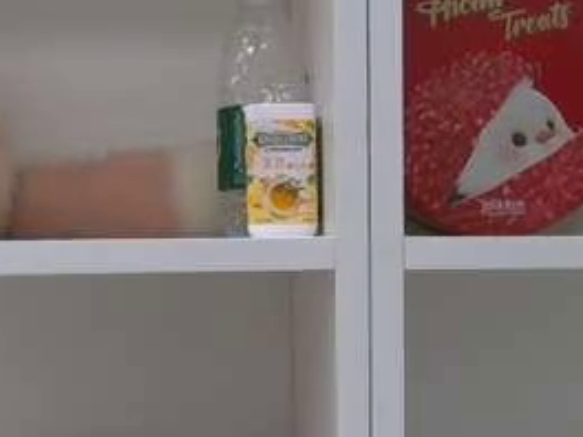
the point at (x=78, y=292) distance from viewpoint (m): 0.69
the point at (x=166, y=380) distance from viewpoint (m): 0.70
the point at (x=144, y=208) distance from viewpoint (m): 0.63
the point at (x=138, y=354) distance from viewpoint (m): 0.70
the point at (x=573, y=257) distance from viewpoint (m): 0.49
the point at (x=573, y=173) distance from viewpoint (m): 0.66
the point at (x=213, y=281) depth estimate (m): 0.70
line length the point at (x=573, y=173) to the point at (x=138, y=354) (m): 0.37
